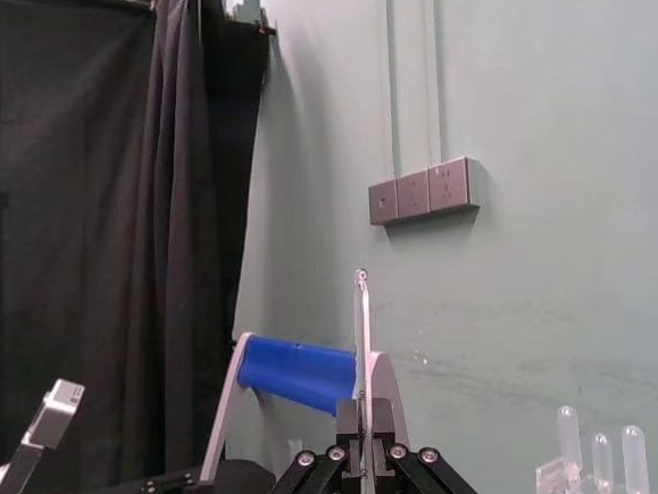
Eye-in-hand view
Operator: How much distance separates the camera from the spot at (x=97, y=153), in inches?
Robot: 48.6 in.
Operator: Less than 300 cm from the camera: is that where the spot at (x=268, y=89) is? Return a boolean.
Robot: true
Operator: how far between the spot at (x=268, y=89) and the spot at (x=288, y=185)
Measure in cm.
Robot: roughly 36.9 cm
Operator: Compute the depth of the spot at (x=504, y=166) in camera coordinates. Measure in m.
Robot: 0.769 m.
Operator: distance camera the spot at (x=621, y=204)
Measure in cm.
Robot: Somewhere near 61.6 cm.
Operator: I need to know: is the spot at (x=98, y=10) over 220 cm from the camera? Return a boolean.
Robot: false
